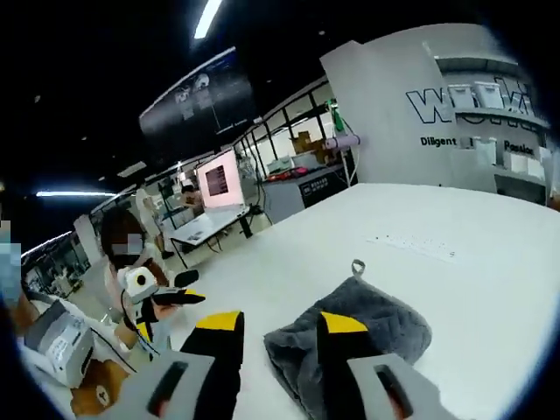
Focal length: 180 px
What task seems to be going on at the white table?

Handling or folding a grey cloth

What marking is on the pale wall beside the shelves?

The wall has large outlined lettering with smaller dark words, including "Diligent", below it.

which one is more distant the point at <342, 222> or the point at <215, 194>
Tell me briefly.

Probably the point at <215, 194>.

Please tell me whether the long pale strip at <411, 246> or the towel at <372, 326> is farther from the camera. Tell me briefly.

It would be the long pale strip.

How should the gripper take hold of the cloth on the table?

Pinch a fold or edge gently

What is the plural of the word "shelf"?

The plural of "shelf" is "shelves".

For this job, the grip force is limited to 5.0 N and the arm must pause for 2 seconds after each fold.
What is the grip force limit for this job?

The grip force is limited to 5.0 N.

At what distance from the camera does the point at <367, 125> appear? In cm, please. Tell me briefly.

That's 214.7 cm.

